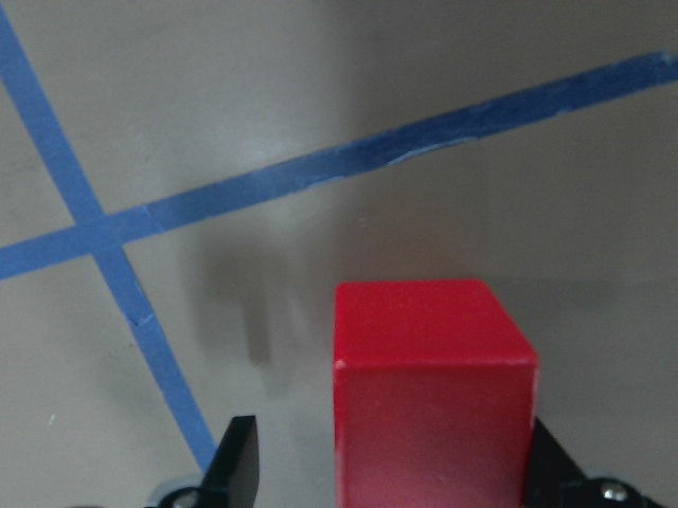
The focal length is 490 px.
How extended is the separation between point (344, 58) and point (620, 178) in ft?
0.30

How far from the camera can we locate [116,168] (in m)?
0.15

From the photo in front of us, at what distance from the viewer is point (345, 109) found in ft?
0.47

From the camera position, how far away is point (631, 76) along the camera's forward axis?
0.14 metres

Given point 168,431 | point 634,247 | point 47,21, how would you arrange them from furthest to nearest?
1. point 168,431
2. point 634,247
3. point 47,21

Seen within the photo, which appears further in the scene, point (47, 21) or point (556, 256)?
point (556, 256)

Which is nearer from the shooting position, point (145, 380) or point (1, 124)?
point (1, 124)

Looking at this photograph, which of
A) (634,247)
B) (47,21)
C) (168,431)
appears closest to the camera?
(47,21)

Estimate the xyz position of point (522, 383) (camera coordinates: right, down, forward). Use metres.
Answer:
(0.042, 0.030, 0.114)

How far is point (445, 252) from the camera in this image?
15.8 cm

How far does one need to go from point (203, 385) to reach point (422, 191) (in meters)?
0.10

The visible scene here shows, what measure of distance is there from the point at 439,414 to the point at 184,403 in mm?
100

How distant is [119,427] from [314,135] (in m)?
0.13

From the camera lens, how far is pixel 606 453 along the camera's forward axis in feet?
0.61

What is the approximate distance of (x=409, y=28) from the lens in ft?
0.45

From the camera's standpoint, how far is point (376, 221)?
0.15m

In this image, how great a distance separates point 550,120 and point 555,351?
7.9 centimetres

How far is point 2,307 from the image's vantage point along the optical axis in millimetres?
162

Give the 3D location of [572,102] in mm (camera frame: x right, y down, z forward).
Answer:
(67, -45, 143)

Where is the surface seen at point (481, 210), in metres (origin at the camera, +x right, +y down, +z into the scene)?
(0.043, -0.014, 0.153)

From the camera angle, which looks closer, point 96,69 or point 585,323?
point 96,69

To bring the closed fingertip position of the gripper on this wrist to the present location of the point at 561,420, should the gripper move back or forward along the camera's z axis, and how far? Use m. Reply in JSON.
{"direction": "forward", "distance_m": 0.019}

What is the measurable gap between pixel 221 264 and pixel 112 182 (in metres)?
0.04

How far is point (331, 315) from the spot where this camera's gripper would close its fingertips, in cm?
4.1

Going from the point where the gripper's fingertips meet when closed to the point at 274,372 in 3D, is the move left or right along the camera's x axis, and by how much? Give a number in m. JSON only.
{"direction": "left", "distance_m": 0.036}

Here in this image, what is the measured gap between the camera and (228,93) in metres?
0.14

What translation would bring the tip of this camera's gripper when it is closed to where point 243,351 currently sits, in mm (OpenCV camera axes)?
(-46, -24, 8)
